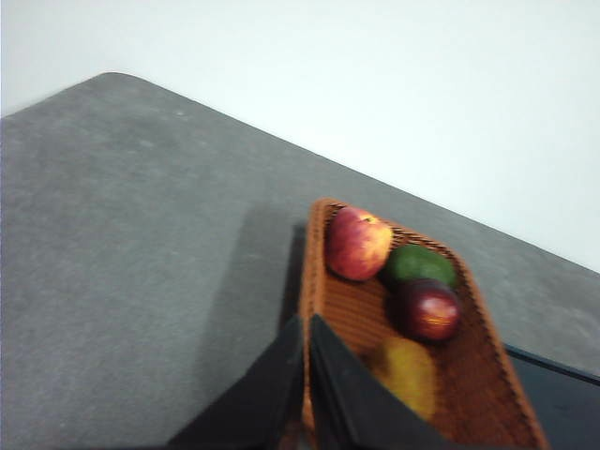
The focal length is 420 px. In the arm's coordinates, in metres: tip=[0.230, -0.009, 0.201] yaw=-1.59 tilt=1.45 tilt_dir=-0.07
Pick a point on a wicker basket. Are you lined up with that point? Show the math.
Wicker basket: pixel (314, 282)
Where the gripper would land if lowered vertically: below the picture
Error right in the picture ≈ 0.050 m
Error up in the picture ≈ 0.193 m
Picture right, in the arm's axes = (cos(yaw), sin(yaw)) = (cos(-1.59), sin(-1.59)) = (-0.019, -1.000)
Picture up, in the arm's axes = (-sin(yaw), cos(yaw)) = (1.000, -0.019)
Move = error right * picture right + error up * picture up = 0.050 * (-0.019, -1.000) + 0.193 * (1.000, -0.019) = (0.192, -0.054) m
Target = tip + move = (0.230, -0.009) + (0.192, -0.054) = (0.422, -0.063) m
Distance to move = sqrt(0.192^2 + (-0.054)^2) = 0.199 m
Lined up (within 0.02 m)? 0.199 >= 0.02, so no
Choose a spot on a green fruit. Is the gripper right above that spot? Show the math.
Green fruit: pixel (422, 265)
Where the gripper would land if lowered vertically: below the picture
Error right in the picture ≈ 0.176 m
Error up in the picture ≈ 0.285 m
Picture right, in the arm's axes = (cos(yaw), sin(yaw)) = (cos(-1.59), sin(-1.59)) = (-0.019, -1.000)
Picture up, in the arm's axes = (-sin(yaw), cos(yaw)) = (1.000, -0.019)
Move = error right * picture right + error up * picture up = 0.176 * (-0.019, -1.000) + 0.285 * (1.000, -0.019) = (0.282, -0.181) m
Target = tip + move = (0.230, -0.009) + (0.282, -0.181) = (0.512, -0.190) m
Distance to move = sqrt(0.282^2 + (-0.181)^2) = 0.335 m
Lined up (within 0.02 m)? 0.335 >= 0.02, so no
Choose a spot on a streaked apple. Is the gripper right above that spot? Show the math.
Streaked apple: pixel (358, 244)
Where the gripper would land if lowered vertically: below the picture
Error right in the picture ≈ 0.096 m
Error up in the picture ≈ 0.271 m
Picture right, in the arm's axes = (cos(yaw), sin(yaw)) = (cos(-1.59), sin(-1.59)) = (-0.019, -1.000)
Picture up, in the arm's axes = (-sin(yaw), cos(yaw)) = (1.000, -0.019)
Move = error right * picture right + error up * picture up = 0.096 * (-0.019, -1.000) + 0.271 * (1.000, -0.019) = (0.269, -0.101) m
Target = tip + move = (0.230, -0.009) + (0.269, -0.101) = (0.499, -0.110) m
Distance to move = sqrt(0.269^2 + (-0.101)^2) = 0.287 m
Lined up (within 0.02 m)? 0.287 >= 0.02, so no
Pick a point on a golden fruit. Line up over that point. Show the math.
Golden fruit: pixel (405, 374)
Where the gripper would land if lowered vertically: below the picture
Error right in the picture ≈ 0.124 m
Error up in the picture ≈ 0.127 m
Picture right, in the arm's axes = (cos(yaw), sin(yaw)) = (cos(-1.59), sin(-1.59)) = (-0.019, -1.000)
Picture up, in the arm's axes = (-sin(yaw), cos(yaw)) = (1.000, -0.019)
Move = error right * picture right + error up * picture up = 0.124 * (-0.019, -1.000) + 0.127 * (1.000, -0.019) = (0.125, -0.126) m
Target = tip + move = (0.230, -0.009) + (0.125, -0.126) = (0.355, -0.135) m
Distance to move = sqrt(0.125^2 + (-0.126)^2) = 0.177 m
Already lined up (within 0.02 m)? 0.177 >= 0.02, so no
